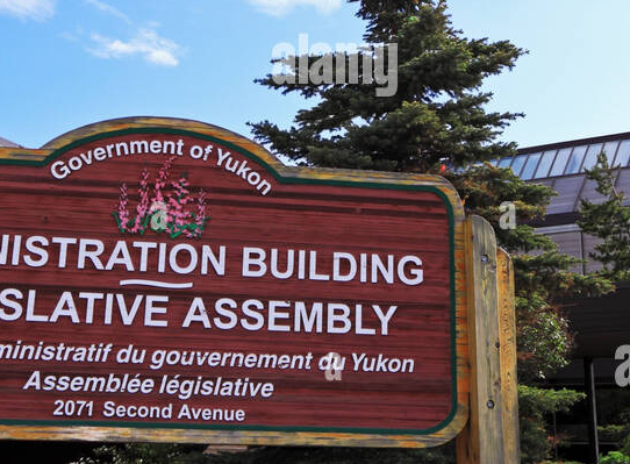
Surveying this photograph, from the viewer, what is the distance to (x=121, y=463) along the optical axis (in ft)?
43.3

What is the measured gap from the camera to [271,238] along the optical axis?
27.0 feet

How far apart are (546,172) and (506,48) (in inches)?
1969

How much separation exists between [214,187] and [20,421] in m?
2.37

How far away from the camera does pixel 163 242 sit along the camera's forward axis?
808 cm

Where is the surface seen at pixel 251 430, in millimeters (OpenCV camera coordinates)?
(-504, 1574, 7966)

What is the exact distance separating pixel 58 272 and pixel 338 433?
8.57 feet

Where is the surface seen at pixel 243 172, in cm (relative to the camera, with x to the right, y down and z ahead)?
(-61, -52, 831)

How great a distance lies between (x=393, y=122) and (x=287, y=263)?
5642 millimetres

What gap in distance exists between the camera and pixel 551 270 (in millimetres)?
14383

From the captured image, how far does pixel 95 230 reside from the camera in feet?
26.3

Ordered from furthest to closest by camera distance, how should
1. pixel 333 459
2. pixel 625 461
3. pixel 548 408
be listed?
pixel 625 461 > pixel 548 408 > pixel 333 459

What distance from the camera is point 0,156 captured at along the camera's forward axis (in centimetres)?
797

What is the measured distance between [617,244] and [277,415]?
122 feet

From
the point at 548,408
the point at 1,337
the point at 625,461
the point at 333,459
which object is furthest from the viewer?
the point at 625,461

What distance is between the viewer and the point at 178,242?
8.10m

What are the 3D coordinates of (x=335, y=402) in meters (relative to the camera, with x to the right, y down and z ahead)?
(0.17, 1.38, 8.06)

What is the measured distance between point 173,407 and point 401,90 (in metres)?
7.64

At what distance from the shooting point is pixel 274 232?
8244 mm

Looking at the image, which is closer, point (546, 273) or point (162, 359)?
point (162, 359)

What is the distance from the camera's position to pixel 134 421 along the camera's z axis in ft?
25.7

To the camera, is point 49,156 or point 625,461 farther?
point 625,461
